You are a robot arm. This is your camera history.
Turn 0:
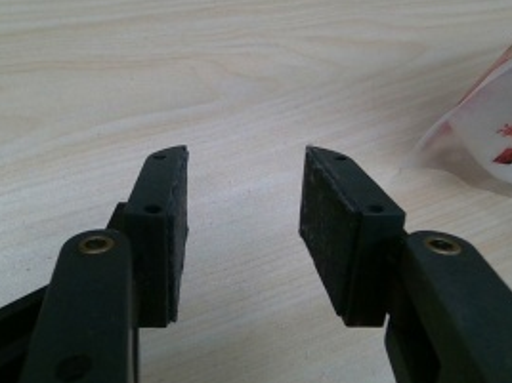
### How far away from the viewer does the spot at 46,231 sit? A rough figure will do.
approx. 0.13 meters

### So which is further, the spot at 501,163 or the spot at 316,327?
the spot at 501,163

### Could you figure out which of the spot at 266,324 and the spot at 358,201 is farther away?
the spot at 266,324

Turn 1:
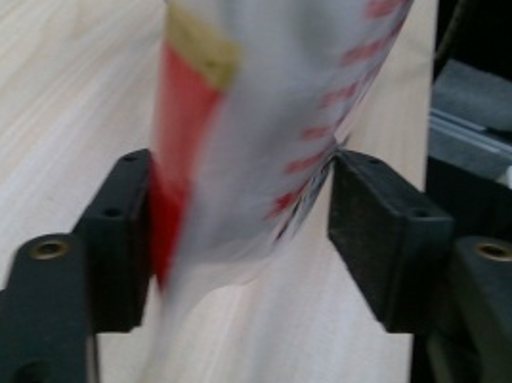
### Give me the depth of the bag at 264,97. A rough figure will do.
approx. 0.08 meters

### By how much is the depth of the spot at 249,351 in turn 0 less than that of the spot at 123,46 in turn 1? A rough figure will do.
0.14 meters

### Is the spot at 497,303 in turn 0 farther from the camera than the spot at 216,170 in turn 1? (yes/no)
no

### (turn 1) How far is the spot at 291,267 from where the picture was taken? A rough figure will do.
approx. 0.21 meters

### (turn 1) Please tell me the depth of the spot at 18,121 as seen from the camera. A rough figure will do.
approx. 0.22 meters

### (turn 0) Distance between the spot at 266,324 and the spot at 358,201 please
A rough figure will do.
approx. 0.07 meters

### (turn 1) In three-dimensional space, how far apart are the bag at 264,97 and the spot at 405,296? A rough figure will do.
approx. 0.05 meters

